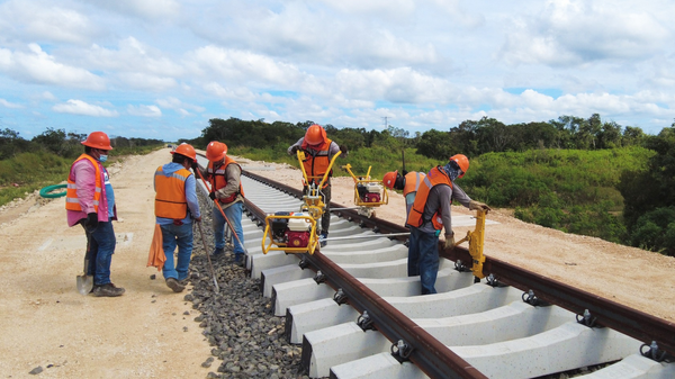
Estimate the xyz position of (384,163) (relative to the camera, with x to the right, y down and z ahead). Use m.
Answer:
(3.15, -1.75, 29.88)

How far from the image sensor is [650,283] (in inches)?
237

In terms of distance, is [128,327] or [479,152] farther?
[479,152]

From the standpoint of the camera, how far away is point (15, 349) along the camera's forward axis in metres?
3.81

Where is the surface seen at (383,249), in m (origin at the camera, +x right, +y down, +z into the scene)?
(0.62, 0.81, 6.05)

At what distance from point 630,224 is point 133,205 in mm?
13963

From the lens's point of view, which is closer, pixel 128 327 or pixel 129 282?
pixel 128 327

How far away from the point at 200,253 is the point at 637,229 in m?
9.51

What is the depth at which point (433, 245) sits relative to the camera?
4.60 meters

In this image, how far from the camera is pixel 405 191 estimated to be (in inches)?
226

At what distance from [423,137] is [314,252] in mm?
41689

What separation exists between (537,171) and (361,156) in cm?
1433

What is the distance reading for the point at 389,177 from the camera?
6.22 m

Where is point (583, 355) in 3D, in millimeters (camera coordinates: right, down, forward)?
(1891, 1281, 3406)

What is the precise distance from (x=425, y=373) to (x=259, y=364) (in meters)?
1.31

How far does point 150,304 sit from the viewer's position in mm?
4914

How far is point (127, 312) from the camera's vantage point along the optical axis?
468cm

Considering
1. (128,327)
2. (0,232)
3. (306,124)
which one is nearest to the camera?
(128,327)

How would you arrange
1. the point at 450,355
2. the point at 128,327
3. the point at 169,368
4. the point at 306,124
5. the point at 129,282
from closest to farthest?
1. the point at 450,355
2. the point at 169,368
3. the point at 128,327
4. the point at 129,282
5. the point at 306,124

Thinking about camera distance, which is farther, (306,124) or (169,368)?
(306,124)

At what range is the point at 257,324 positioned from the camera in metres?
4.13

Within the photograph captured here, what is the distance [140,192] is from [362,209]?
11.1 m

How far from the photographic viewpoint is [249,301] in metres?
4.75
